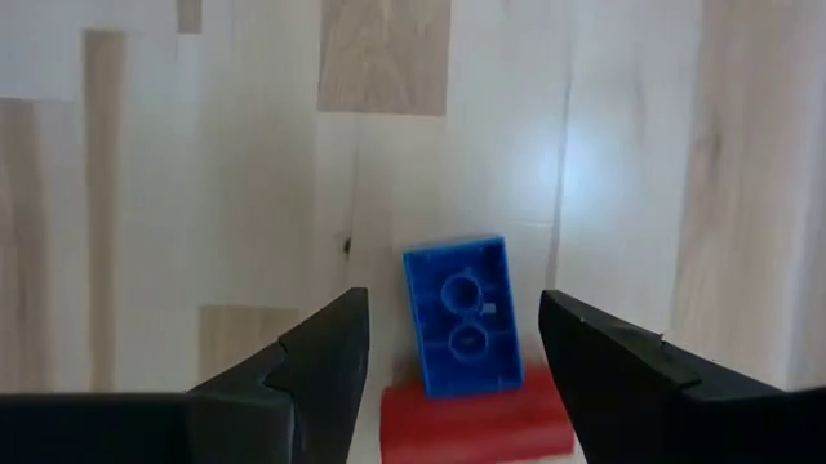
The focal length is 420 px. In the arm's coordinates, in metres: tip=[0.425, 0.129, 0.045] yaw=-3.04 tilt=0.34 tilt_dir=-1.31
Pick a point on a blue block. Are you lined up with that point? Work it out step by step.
Blue block: pixel (457, 272)
Going straight down, the gripper lands at: (456, 291)
Gap right in the image ≈ 0.001 m
Gap up in the image ≈ 0.006 m
Image right, in the arm's axes = (cos(yaw), sin(yaw)) = (cos(-3.04), sin(-3.04)) = (-0.995, -0.101)
Image up, in the arm's axes = (-sin(yaw), cos(yaw)) = (0.101, -0.995)
Move = gap right × image right + gap up × image up = 0.001 × (-0.995, -0.101) + 0.006 × (0.101, -0.995) = (0.000, -0.006) m
Target = tip + move = (0.425, 0.129) + (0.000, -0.006) = (0.425, 0.123) m
Length of the move = √(0.000² + (-0.006)²) = 0.006 m
Lined up (within 0.02 m)? 0.006 < 0.02, so yes
